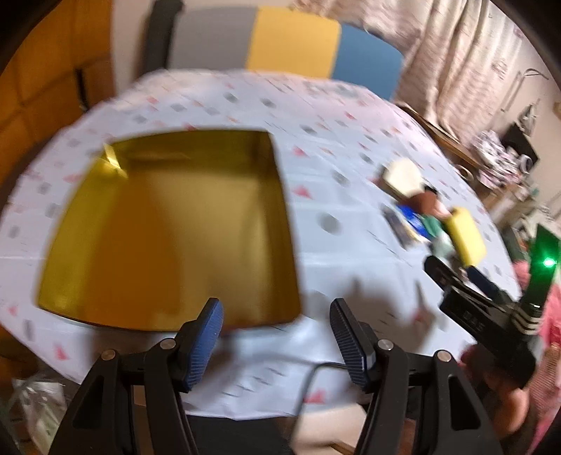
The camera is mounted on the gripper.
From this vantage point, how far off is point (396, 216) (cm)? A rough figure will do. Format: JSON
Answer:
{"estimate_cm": 31}
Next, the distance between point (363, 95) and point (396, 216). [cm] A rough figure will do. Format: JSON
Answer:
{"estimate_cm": 65}
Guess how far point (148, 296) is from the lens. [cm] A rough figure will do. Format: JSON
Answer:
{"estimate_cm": 19}
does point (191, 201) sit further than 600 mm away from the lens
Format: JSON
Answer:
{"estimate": false}
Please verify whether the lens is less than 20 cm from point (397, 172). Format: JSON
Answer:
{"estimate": false}
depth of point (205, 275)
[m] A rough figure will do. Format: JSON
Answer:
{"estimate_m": 0.21}
